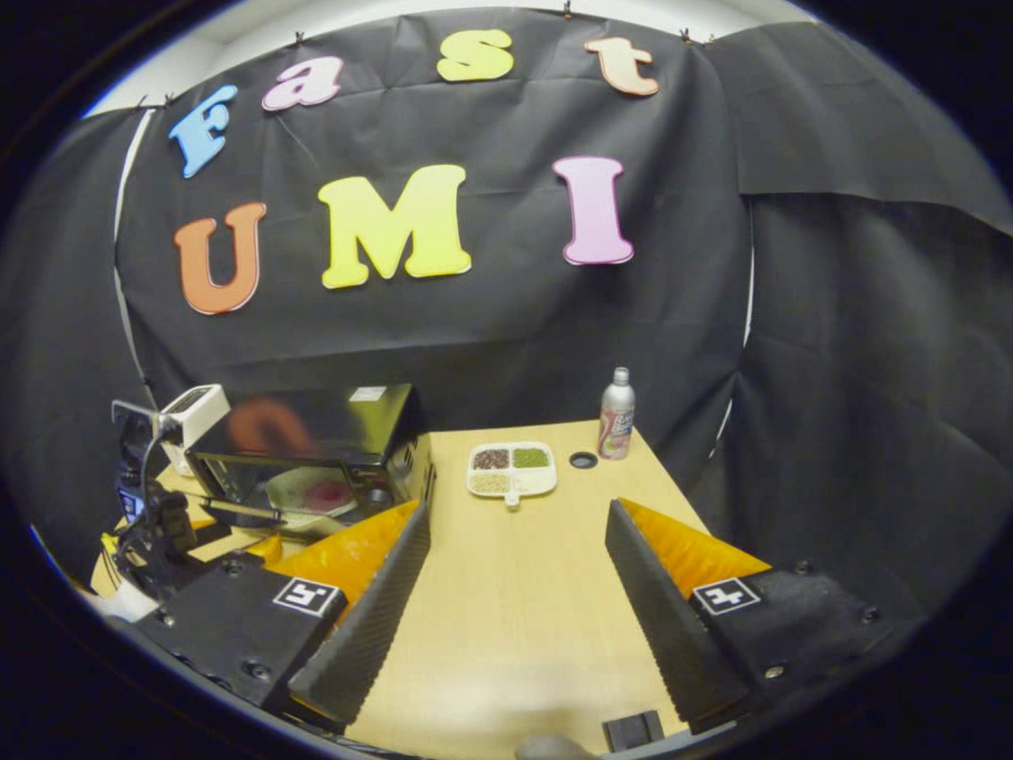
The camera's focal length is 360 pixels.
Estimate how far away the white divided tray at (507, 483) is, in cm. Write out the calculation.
Physical span ≈ 15.9 cm
Edges: (466, 477), (555, 473)
Span in the image = √((555 − 466)² + (477 − 473)²) = 89 px
Depth = focal length × physical span / span in the image = 360 × 15.9 / 89 = 64.3 cm
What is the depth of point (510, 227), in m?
0.692
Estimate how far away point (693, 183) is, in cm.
67.0
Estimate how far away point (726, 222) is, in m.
0.705
